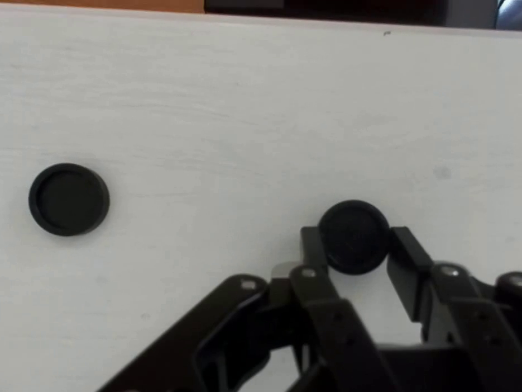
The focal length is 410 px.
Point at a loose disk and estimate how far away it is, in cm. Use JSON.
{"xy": [68, 200], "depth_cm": 17.7}
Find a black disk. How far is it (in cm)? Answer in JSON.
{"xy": [354, 234], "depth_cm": 17.4}
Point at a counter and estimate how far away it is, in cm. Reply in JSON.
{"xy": [203, 140], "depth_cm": 18.5}
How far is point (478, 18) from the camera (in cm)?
70.0
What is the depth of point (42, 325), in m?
0.179
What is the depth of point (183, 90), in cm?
18.5
